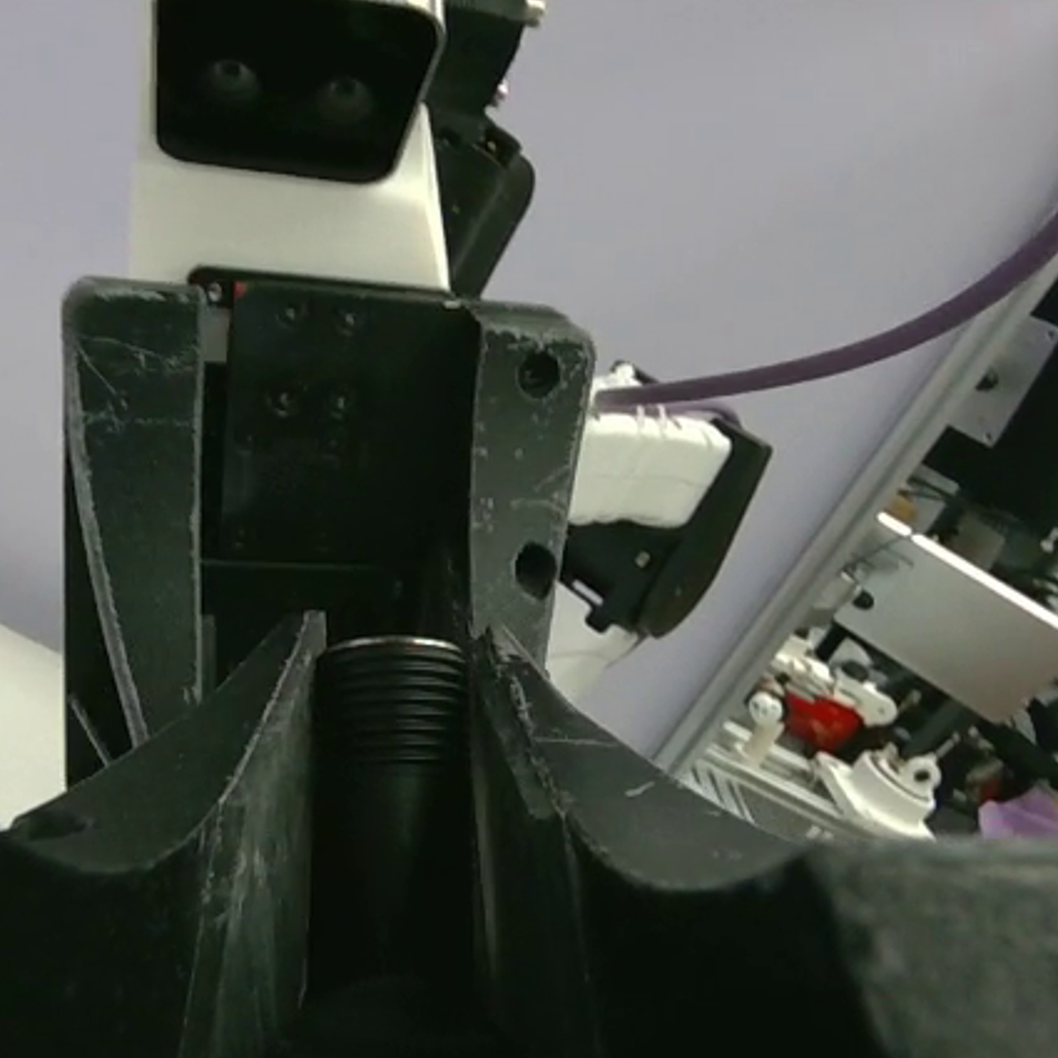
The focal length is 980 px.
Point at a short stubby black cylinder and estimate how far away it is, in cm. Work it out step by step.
Location: (389, 894)
Edges: (392, 638), (392, 977)
Size in the image = 977 − 638 = 339 px
Real size ≈ 3.9 cm
Distance = focal length × real size / size in the image = 980 × 3.9 / 339 = 11.3 cm
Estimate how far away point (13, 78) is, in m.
0.746
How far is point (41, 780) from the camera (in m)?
0.702
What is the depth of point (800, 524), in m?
0.817
